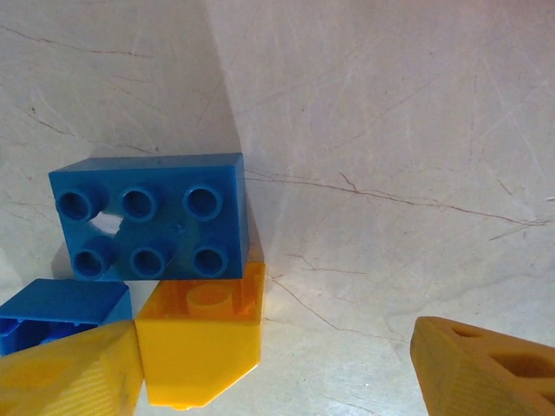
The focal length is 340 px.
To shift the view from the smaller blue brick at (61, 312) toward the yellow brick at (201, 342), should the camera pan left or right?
right
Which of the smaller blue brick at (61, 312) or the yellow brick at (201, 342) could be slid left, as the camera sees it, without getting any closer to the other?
the smaller blue brick
